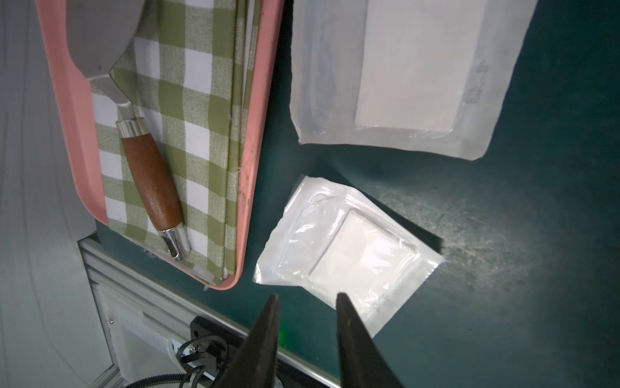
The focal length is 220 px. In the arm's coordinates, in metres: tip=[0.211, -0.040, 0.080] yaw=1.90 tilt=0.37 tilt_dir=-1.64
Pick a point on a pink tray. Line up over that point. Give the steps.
Pink tray: at (260, 117)
Where the gripper would land: (339, 231)
Gap right in the picture ≈ -0.054 m
Gap up in the picture ≈ 0.073 m
Picture right, in the arm's axes = (cos(yaw), sin(yaw)) = (cos(1.90), sin(1.90)) = (-0.323, 0.946)
Picture up, in the arm's axes = (-sin(yaw), cos(yaw)) = (-0.946, -0.323)
Move = gap right * picture right + gap up * picture up = -0.054 * (-0.323, 0.946) + 0.073 * (-0.946, -0.323) = (-0.052, -0.075) m
Goal = tip + move = (0.211, -0.040) + (-0.052, -0.075) = (0.159, -0.115) m
Distance to move = sqrt((-0.052)^2 + (-0.075)^2) = 0.091 m
Lined up before moving (within 0.02 m)? 0.091 >= 0.02, so no
